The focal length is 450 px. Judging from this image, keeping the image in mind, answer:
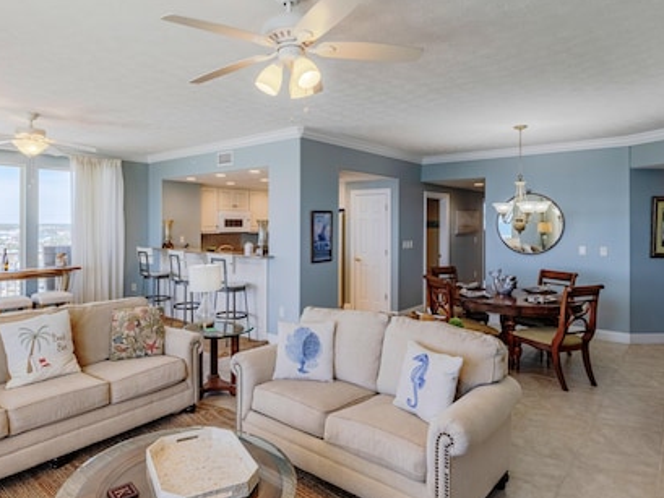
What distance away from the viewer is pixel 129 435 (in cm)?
310

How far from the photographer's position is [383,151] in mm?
6634

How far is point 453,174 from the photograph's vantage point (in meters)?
7.35

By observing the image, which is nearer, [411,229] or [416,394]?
[416,394]

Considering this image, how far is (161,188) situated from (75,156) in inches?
55.6

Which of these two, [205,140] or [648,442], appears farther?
[205,140]

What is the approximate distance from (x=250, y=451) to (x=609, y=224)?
5.73 m

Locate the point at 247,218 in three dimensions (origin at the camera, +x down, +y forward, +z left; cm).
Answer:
(-66, 925, 181)

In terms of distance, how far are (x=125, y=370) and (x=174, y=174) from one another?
470 centimetres

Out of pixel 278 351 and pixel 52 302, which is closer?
pixel 278 351

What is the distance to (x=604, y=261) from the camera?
6182mm

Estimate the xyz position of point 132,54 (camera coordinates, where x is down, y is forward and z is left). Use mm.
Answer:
(-1302, 2830, 1340)

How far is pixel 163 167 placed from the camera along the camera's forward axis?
24.0 ft

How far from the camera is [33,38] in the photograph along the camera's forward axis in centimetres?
253

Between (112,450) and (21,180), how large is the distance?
582 centimetres

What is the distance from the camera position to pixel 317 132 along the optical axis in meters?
5.43

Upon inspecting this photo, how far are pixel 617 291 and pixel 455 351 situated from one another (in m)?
4.52

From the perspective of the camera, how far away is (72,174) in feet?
21.5

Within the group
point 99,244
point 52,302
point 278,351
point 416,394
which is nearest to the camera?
point 416,394

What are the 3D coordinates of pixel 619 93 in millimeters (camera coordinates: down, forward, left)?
(-1330, 4003, -2405)

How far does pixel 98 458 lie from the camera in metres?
1.98

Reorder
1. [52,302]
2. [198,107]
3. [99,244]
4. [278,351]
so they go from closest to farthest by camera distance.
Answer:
1. [278,351]
2. [198,107]
3. [52,302]
4. [99,244]

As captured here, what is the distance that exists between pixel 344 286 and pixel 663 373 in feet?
14.3
